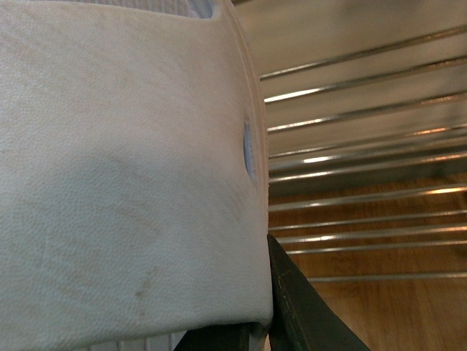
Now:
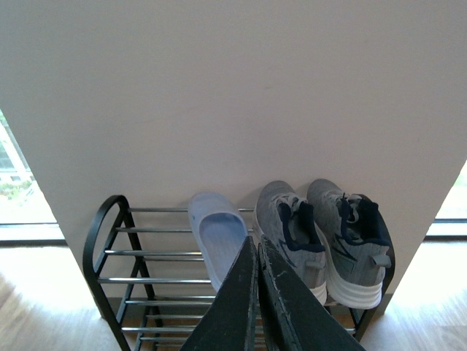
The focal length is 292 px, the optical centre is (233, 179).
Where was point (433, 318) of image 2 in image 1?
out of view
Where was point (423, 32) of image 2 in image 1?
out of view
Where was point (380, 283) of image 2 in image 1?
out of view
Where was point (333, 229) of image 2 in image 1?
out of view
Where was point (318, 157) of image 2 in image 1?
out of view
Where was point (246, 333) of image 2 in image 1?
on the gripper
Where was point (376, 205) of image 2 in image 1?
out of view
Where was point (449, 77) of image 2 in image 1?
out of view
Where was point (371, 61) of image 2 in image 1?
out of view
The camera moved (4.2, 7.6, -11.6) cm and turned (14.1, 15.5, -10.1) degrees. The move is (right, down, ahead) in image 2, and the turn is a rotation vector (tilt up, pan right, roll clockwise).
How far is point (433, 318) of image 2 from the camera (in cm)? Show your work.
Match in image 1: out of view, so can't triangulate
Depth by eye ≈ 97.3 cm
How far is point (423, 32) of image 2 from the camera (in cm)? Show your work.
Match in image 1: out of view, so can't triangulate
Depth by eye ≈ 45.0 cm
